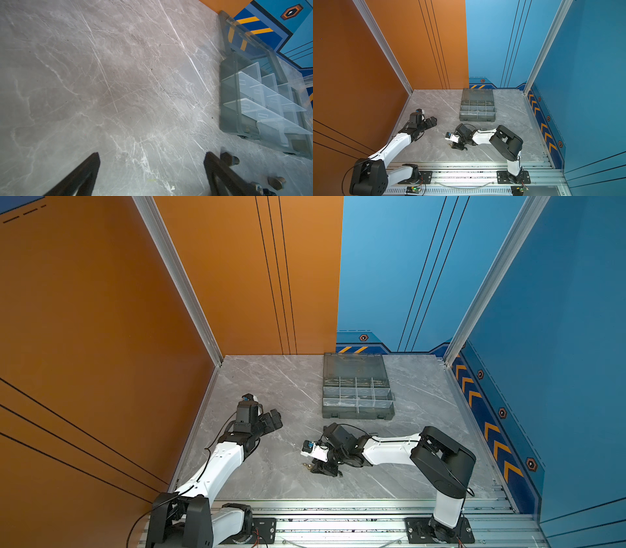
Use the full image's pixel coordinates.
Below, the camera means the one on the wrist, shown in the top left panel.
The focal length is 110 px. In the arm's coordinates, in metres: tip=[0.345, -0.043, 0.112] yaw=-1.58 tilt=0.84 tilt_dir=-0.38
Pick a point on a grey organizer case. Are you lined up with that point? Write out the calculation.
Grey organizer case: at (228, 110)
Where the gripper would land if it went straight down: (129, 147)
Offset right in the image ≈ 0.222 m
Offset up in the image ≈ 0.065 m
Image right, in the arm's axes = (cos(yaw), sin(yaw)) = (cos(-1.58), sin(-1.58)) = (-0.009, -1.000)
Image up, in the arm's axes = (-sin(yaw), cos(yaw)) = (1.000, -0.009)
Move = offset right × image right + offset up × image up = 0.222 × (-0.009, -1.000) + 0.065 × (1.000, -0.009) = (0.063, -0.223) m
Target = tip + move = (0.345, -0.043) + (0.063, -0.223) = (0.408, -0.266) m
Length of the move = √(0.063² + (-0.223)²) = 0.232 m
Lined up (within 0.02 m)? 0.232 ≥ 0.02, so no
